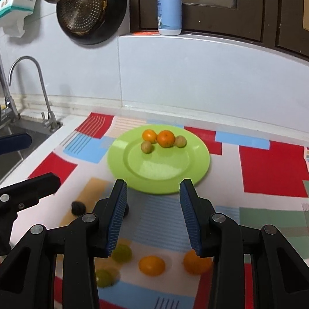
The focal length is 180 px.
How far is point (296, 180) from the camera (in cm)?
31.3
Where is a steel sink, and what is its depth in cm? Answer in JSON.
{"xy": [1, 167], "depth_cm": 36.7}
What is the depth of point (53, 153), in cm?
38.1
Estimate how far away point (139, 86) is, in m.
0.467
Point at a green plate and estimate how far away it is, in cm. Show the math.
Position in the image: (180, 171)
Endpoints: (107, 156), (211, 162)
Size in pixels = √((211 - 107)² + (162 - 156)²) = 104 px
Real size ≈ 21.7 cm
Distance from the camera = focal length · real size / size in pixels = 180 · 21.7 / 104 = 37.6 cm
